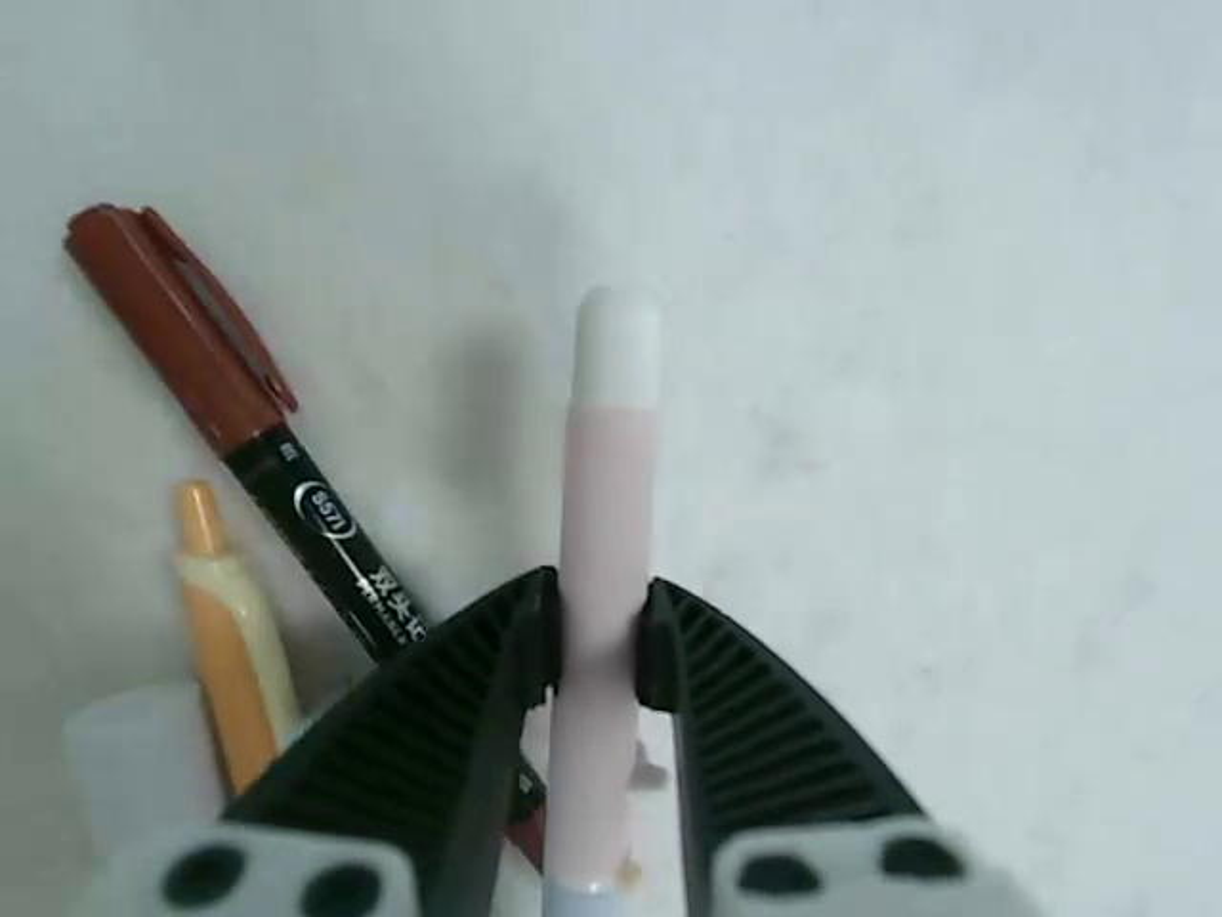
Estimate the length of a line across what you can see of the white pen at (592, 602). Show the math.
Physical span: about 1.1 cm
Opposite edges: (562, 601), (640, 606)
Apparent span = sqrt((640 - 562)^2 + (606 - 601)^2) = 78 px
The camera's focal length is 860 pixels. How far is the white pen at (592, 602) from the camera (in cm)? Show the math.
Depth = focal length * physical span / apparent span = 860 * 1.1 / 78 = 12.1 cm
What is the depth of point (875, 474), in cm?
14.9
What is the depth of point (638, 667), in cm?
12.3
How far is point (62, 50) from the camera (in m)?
0.132
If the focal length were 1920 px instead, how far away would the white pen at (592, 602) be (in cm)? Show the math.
Depth = focal length * physical span / apparent span = 1920 * 1.1 / 78 = 27.1 cm
